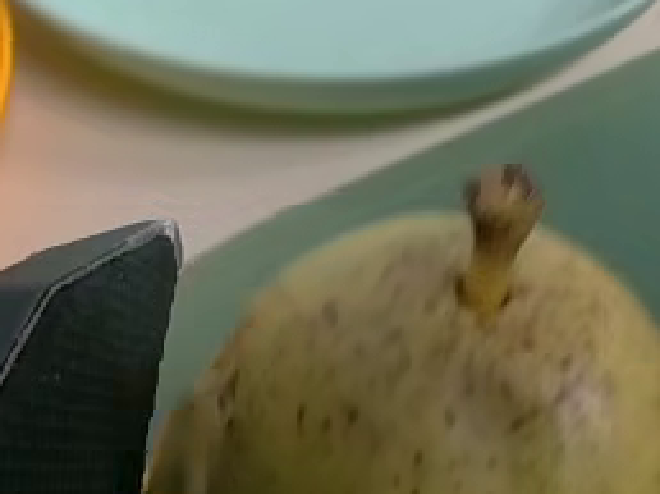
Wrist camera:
| point <62, 264> distance to camera | 0.083 m |
| distance from camera to point <47, 83> | 0.235 m |
| lens-to-point <344, 270> distance | 0.086 m |
| point <374, 398> camera range | 0.078 m |
